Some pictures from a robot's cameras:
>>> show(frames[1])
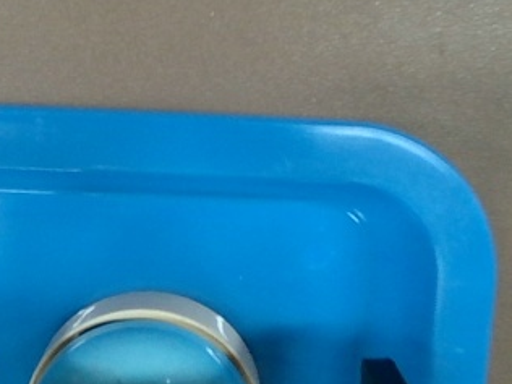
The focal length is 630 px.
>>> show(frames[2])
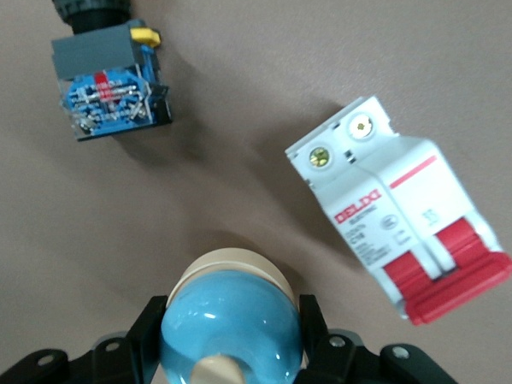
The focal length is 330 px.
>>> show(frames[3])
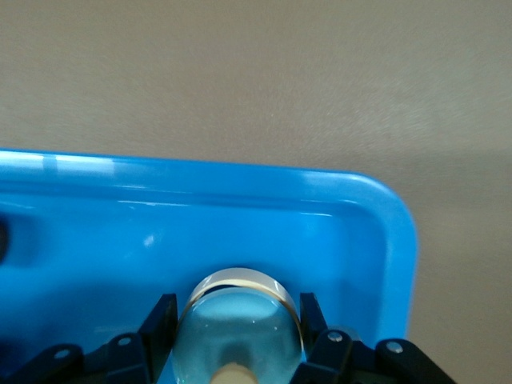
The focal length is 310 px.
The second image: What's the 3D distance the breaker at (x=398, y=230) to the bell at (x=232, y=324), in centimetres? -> They're about 7 cm apart.
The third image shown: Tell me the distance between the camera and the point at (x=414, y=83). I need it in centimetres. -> I'd say 16 cm.
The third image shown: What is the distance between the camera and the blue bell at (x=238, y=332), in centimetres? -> It's about 13 cm away.
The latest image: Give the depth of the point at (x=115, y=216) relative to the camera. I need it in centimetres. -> 17 cm.
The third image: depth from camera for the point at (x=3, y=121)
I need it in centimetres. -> It's about 16 cm away.
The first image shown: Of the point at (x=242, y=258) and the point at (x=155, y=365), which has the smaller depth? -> The point at (x=155, y=365) is closer to the camera.
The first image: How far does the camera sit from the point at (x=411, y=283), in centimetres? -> Maybe 16 cm.
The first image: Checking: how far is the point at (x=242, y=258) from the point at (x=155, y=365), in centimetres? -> I get 4 cm.
